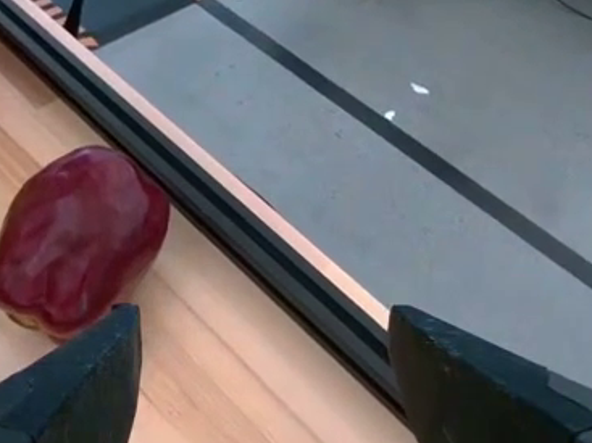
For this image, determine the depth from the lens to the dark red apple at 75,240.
~7.8 inches
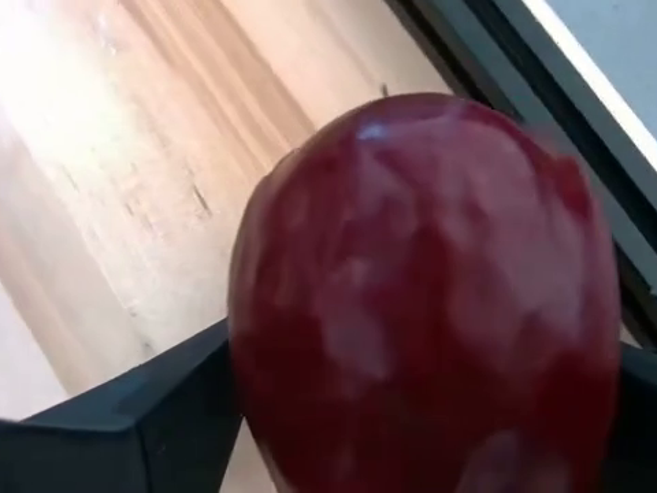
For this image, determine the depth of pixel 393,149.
~2.4 inches
